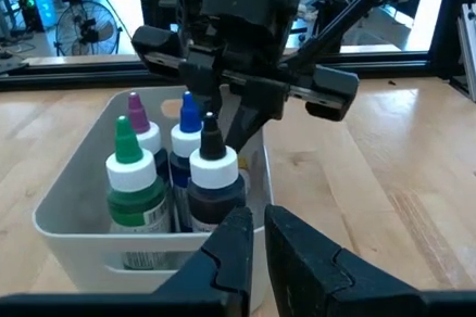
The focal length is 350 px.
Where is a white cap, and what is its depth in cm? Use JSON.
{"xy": [133, 177], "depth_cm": 19.5}
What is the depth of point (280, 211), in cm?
10.1
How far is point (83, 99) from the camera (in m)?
0.525
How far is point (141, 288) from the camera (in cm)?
19.7
